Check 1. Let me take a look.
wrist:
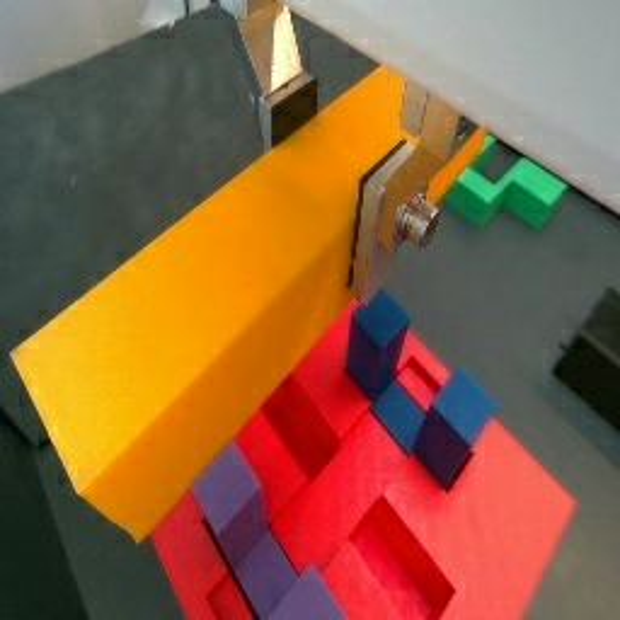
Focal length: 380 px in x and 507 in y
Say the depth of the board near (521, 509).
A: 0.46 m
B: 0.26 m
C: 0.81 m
B: 0.26 m
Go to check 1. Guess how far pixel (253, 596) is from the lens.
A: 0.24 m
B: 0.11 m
A: 0.24 m
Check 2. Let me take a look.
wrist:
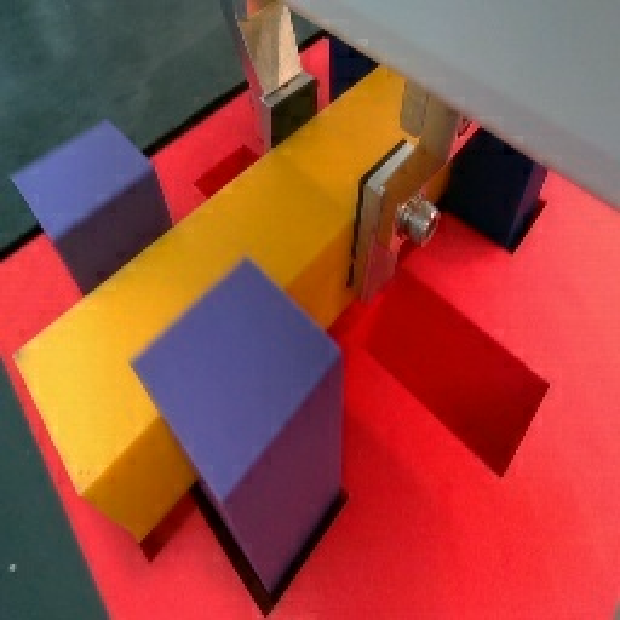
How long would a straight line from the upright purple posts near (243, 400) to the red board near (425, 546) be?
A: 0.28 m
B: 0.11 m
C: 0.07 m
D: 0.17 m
C: 0.07 m
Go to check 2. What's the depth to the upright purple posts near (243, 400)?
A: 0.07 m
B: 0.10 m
A: 0.07 m
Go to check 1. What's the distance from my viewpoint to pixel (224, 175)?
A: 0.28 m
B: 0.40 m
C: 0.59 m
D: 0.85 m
B: 0.40 m
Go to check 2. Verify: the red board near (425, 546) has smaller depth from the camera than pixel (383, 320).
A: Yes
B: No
A: Yes
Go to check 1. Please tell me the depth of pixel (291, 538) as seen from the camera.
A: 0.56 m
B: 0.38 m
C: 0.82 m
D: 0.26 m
D: 0.26 m
